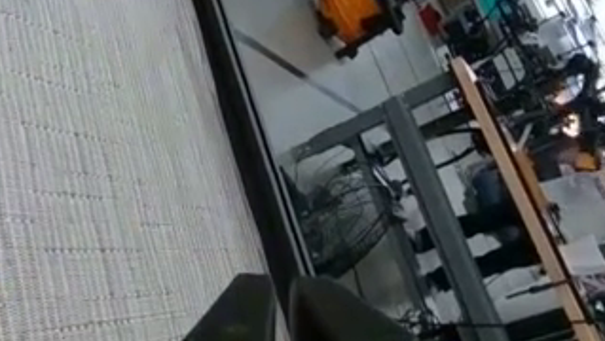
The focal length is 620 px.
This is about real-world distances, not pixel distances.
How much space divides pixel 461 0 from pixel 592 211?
7.827ft

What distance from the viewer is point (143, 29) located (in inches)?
13.94

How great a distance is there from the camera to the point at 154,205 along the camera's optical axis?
29.2 cm

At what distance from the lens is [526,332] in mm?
2424

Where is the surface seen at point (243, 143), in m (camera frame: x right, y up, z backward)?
(-0.039, 0.017, -0.390)

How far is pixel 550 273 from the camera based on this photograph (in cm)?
227.1

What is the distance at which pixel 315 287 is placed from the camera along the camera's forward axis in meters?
0.096

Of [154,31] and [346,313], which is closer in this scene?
[346,313]

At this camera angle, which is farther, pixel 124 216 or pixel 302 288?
pixel 124 216

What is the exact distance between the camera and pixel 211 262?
1.037ft

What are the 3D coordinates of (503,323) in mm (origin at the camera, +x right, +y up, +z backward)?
(746, -578, -2413)

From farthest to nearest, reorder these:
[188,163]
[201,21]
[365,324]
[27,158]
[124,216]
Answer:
[201,21] → [188,163] → [124,216] → [27,158] → [365,324]

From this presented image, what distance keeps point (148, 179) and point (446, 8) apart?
4.521 meters

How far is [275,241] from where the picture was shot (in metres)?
0.370

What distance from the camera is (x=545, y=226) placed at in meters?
2.315

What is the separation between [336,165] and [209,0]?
2.440 m

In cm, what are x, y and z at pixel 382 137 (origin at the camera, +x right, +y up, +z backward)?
(35.6, 15.2, -291.9)

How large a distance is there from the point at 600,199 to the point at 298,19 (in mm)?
1940

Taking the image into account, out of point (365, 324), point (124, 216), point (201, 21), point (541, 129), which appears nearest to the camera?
point (365, 324)

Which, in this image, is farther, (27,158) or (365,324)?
(27,158)

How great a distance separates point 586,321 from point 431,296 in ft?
2.155

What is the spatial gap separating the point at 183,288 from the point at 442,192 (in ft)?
7.566

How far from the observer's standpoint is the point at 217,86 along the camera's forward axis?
1.329 feet
